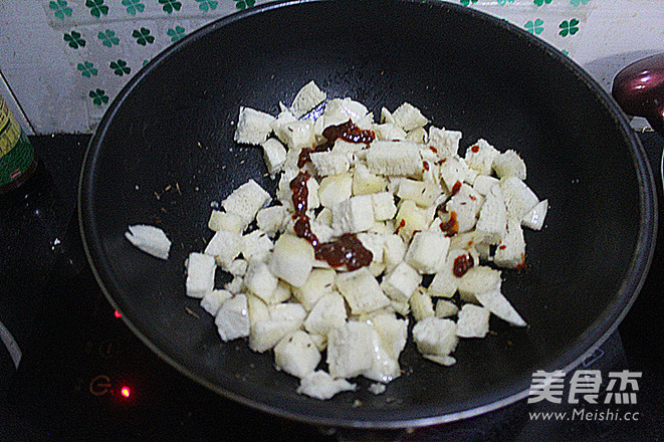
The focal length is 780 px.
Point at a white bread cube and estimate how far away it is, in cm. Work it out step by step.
Pixel: (492, 217)
Endpoints: (490, 243), (495, 186)
Apparent size = √((495 - 490)² + (243 - 186)²) = 57 px
True size ≈ 3.1 cm
Depth = focal length × true size / apparent size = 780 × 3.1 / 57 = 42.4 cm
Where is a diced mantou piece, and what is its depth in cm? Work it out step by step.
Pixel: (394, 159)
Endpoints: (367, 156), (420, 161)
Apparent size = √((420 - 367)² + (161 - 156)²) = 53 px
True size ≈ 3.0 cm
Depth = focal length × true size / apparent size = 780 × 3.0 / 53 = 44.2 cm
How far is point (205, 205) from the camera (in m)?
0.46
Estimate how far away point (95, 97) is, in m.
0.52
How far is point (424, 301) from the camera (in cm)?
41.2
